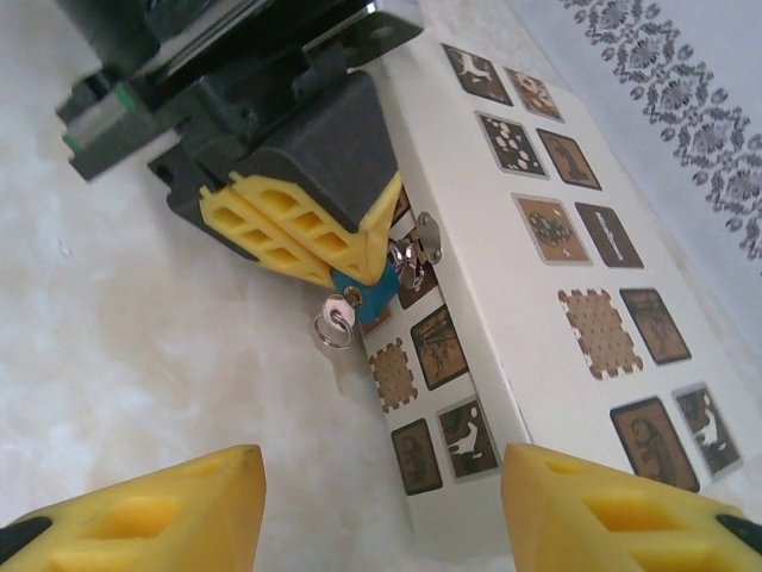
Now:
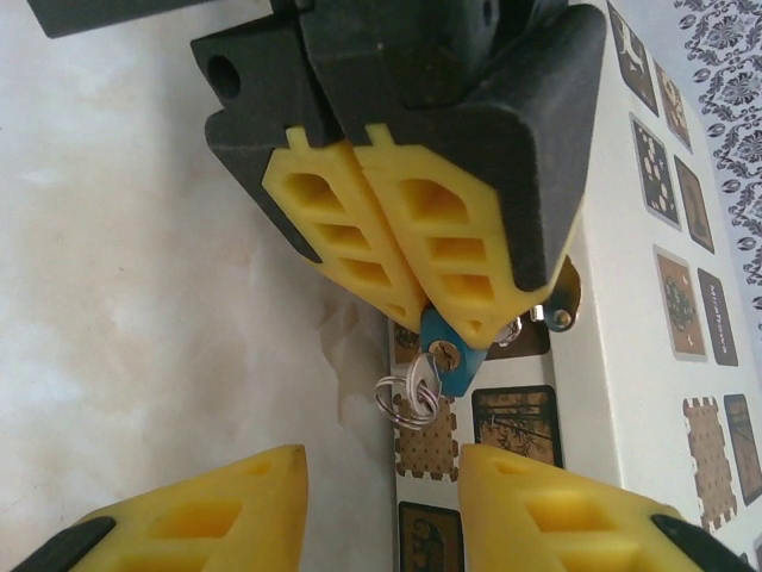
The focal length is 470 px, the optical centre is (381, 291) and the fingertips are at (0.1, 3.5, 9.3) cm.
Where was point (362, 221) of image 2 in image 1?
[258, 224]
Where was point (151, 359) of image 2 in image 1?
[193, 371]
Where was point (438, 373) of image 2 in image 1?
[351, 307]
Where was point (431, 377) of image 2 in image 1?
[346, 310]
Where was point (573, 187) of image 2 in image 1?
[370, 170]
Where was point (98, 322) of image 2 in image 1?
[154, 355]
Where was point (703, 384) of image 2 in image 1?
[586, 280]
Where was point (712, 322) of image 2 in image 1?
[599, 238]
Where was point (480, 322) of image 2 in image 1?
[355, 264]
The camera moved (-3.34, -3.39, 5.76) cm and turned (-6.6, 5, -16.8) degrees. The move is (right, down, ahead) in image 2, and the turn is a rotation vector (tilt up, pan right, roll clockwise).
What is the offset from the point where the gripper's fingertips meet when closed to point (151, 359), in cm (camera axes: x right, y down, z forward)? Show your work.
In image 1: (193, 371)
Lens distortion: small
Without the rotation = (193, 371) rotated by (6.6, -5, 16.8) degrees = (138, 253)
Shift in y = 253 − 359 = -106 px
Pixels from centre = 253 − 291 = -38 px
Depth = (focal length × move down − pixels from centre × move ahead) / shift = (470 × (-3.39) − (-38) × 5.76) / (-106) = (-1593.3 − (-218.88)) / (-106) = -1374.42 / (-106) = 13.0 cm
Right of the camera = (x − centre x) × depth / focal length = (151 − 381) × 13.0 / 470 = -6.4 cm
Down from the camera = (y − centre y) × depth / focal length = (359 − 291) × 13.0 / 470 = 1.9 cm
Offset = (right, down, depth) − fingertips = (-6.4, 1.9, 13.0) − (0.1, 3.5, 9.3) = (-6.5, -1.6, 3.7) cm
If I closed now, would that point be between the fingertips? no
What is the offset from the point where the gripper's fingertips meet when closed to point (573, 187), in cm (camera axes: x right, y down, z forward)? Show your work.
In image 1: (370, 170)
Lens distortion: small
Without the rotation = (370, 170) rotated by (6.6, -5, 16.8) degrees = (373, 107)
Shift in x = 373 − 573 = -200 px
Pixels from centre = 373 − 381 = -8 px
Depth = (focal length × move right − pixels from centre × move ahead) / shift = (470 × (-3.34) − (-8) × 5.76) / (-200) = (-1569.8 − (-46.08)) / (-200) = -1523.72 / (-200) = 7.6 cm
Right of the camera = (x − centre x) × depth / focal length = (573 − 381) × 7.6 / 470 = 3.1 cm
Down from the camera = (y − centre y) × depth / focal length = (187 − 291) × 7.6 / 470 = -1.7 cm
Offset = (right, down, depth) − fingertips = (3.1, -1.7, 7.6) − (0.1, 3.5, 9.3) = (3.0, -5.2, -1.7) cm
If I closed now, would that point be between the fingertips? no
